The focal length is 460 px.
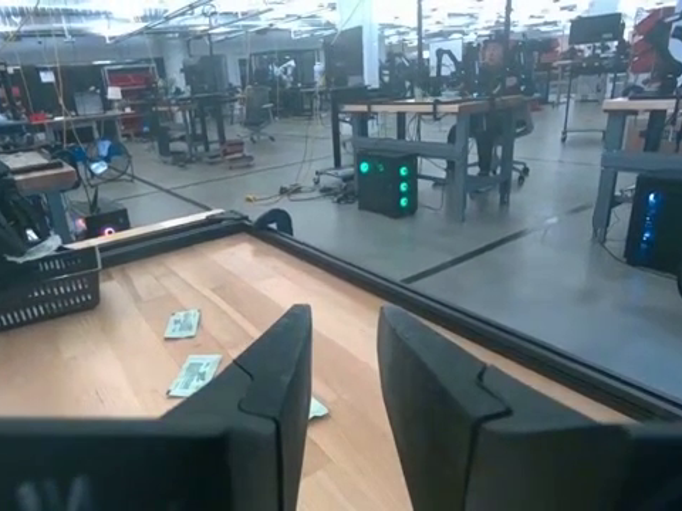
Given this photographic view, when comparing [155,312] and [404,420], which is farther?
[155,312]

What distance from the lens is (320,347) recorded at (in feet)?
1.511

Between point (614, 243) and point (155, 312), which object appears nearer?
point (155, 312)

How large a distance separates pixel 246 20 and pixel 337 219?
8.043 ft

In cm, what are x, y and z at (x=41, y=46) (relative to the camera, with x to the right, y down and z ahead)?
(-267.8, -188.0, 383.8)

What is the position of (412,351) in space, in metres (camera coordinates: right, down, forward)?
(0.013, 0.017, 0.084)

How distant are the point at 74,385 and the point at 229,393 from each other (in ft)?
1.427

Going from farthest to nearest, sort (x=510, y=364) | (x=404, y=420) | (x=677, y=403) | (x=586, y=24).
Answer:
(x=586, y=24) → (x=510, y=364) → (x=677, y=403) → (x=404, y=420)

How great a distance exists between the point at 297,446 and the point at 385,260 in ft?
9.070

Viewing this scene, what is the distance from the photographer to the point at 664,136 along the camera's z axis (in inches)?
113.33

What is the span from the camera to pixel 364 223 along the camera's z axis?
3518 millimetres

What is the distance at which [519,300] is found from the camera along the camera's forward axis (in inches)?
91.72

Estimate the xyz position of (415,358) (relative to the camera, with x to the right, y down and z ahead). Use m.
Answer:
(0.013, 0.018, 0.082)

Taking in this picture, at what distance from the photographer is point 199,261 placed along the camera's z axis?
2.279 feet

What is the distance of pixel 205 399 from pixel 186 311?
20.22 inches

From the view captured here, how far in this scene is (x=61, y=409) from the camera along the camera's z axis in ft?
1.249

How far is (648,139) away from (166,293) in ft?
10.117

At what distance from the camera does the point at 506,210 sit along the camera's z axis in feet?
11.815

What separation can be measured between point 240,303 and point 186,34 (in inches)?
186.44

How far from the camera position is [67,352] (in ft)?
1.528

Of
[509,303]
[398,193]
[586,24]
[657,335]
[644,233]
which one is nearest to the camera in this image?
[657,335]

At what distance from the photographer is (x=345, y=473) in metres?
0.314

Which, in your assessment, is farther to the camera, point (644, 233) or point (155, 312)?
point (644, 233)
